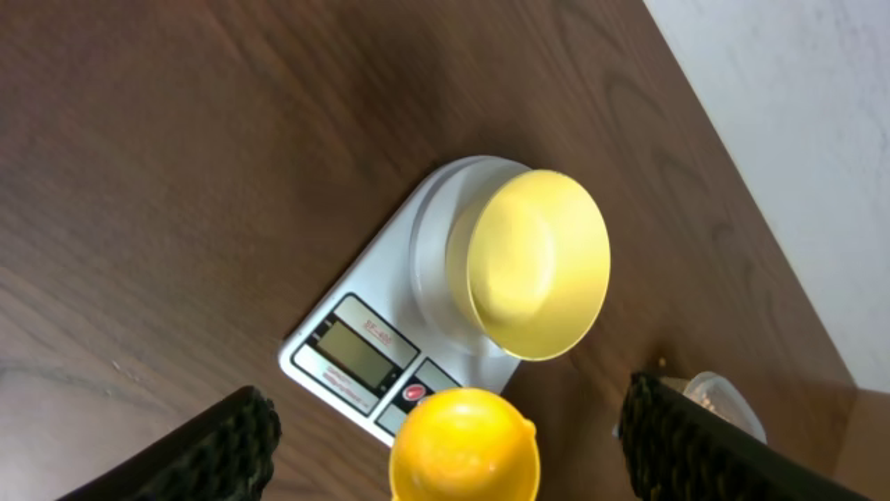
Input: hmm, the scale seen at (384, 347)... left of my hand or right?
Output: left
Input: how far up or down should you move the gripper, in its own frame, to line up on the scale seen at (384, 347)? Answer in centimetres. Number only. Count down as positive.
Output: 11.5
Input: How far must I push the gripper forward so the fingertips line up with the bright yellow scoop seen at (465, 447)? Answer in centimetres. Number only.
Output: 7.0
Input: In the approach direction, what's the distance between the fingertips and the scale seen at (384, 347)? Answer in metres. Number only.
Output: 0.168
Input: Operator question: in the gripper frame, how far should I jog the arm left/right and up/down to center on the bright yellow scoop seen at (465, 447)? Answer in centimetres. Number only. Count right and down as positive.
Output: 0.8, 9.4
